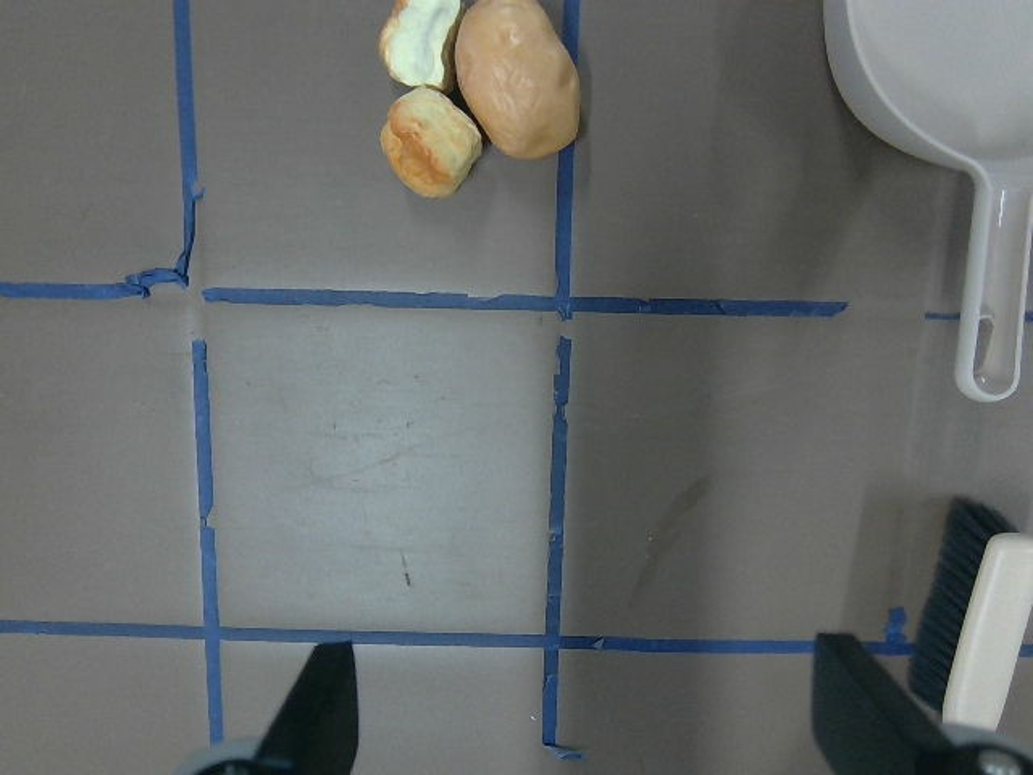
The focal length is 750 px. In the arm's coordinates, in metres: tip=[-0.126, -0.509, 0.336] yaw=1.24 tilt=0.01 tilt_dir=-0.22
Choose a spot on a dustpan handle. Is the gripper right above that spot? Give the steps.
Dustpan handle: pixel (998, 242)
Where the gripper would land: (542, 413)
Gap right in the picture ~ 0.254 m
Gap up in the picture ~ 0.103 m
Picture right, in the arm's axes = (cos(yaw), sin(yaw)) = (cos(1.24), sin(1.24)) = (0.325, 0.946)
Picture up, in the arm's axes = (-sin(yaw), cos(yaw)) = (-0.946, 0.325)
Move = gap right * picture right + gap up * picture up = 0.254 * (0.325, 0.946) + 0.103 * (-0.946, 0.325) = (-0.015, 0.274) m
New position = tip + move = (-0.126, -0.509) + (-0.015, 0.274) = (-0.141, -0.235) m
Length of the move = sqrt((-0.015)**2 + 0.274**2) = 0.274 m
Lined up (within 0.02 m)? 0.274 >= 0.02, so no
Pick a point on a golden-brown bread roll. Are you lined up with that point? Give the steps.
Golden-brown bread roll: pixel (514, 68)
Where the gripper would land: (542, 413)
Gap right in the picture ~ -0.014 m
Gap up in the picture ~ 0.200 m
Picture right, in the arm's axes = (cos(yaw), sin(yaw)) = (cos(1.24), sin(1.24)) = (0.325, 0.946)
Picture up, in the arm's axes = (-sin(yaw), cos(yaw)) = (-0.946, 0.325)
Move = gap right * picture right + gap up * picture up = -0.014 * (0.325, 0.946) + 0.200 * (-0.946, 0.325) = (-0.194, 0.052) m
New position = tip + move = (-0.126, -0.509) + (-0.194, 0.052) = (-0.320, -0.457) m
Length of the move = sqrt((-0.194)**2 + 0.052**2) = 0.201 m
Lined up (within 0.02 m)? 0.201 >= 0.02, so no
